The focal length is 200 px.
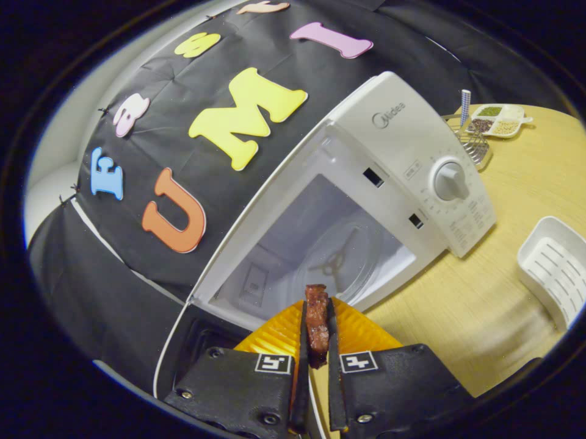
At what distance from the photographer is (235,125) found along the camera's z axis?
1.824ft

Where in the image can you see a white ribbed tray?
(560, 268)

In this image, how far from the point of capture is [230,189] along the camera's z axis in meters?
0.62

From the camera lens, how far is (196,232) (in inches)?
25.95

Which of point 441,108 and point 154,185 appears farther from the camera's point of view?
point 154,185

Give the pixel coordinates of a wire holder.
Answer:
(473,143)

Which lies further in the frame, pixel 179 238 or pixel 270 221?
pixel 179 238

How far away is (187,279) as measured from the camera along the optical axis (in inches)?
28.18

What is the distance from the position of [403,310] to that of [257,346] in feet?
0.79

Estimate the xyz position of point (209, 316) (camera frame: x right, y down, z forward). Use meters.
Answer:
(-0.119, 0.149, 0.220)

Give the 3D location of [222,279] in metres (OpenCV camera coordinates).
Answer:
(-0.084, 0.078, 0.209)

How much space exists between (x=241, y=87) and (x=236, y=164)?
324 mm

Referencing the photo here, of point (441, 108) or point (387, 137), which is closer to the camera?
point (387, 137)

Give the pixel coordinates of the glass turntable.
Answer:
(343, 256)

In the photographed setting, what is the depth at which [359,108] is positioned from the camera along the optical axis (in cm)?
11.4

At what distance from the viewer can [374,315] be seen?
0.853ft

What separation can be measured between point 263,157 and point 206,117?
11.29 inches

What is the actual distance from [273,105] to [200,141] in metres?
0.28

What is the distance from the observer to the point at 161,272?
715 millimetres

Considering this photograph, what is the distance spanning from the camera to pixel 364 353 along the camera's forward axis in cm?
5.8
